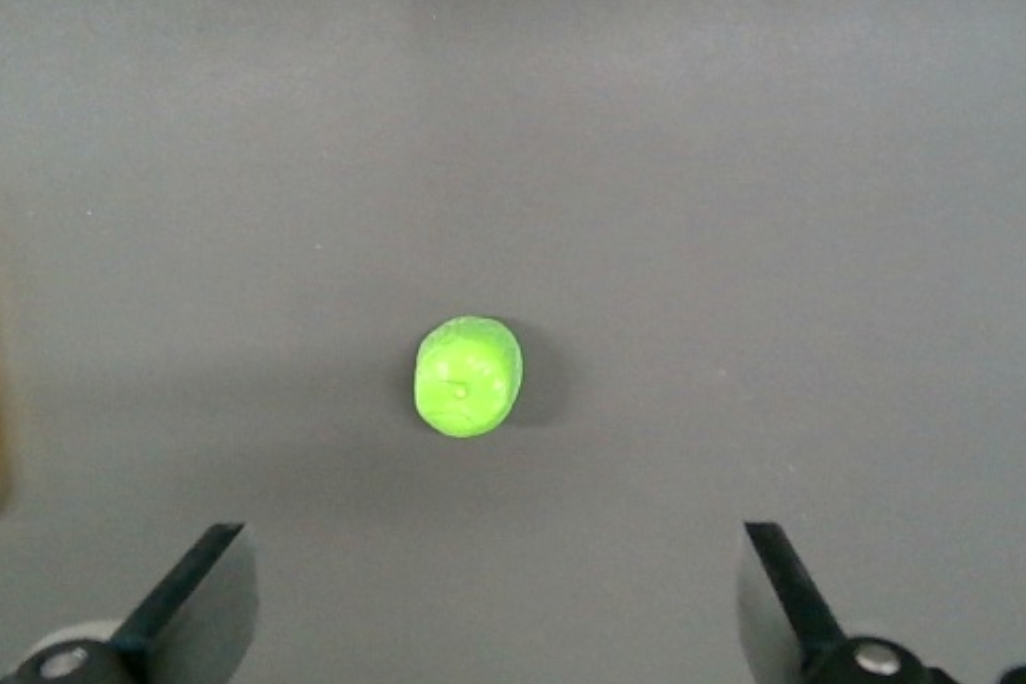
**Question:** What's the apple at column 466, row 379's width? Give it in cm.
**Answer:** 7.0 centimeters

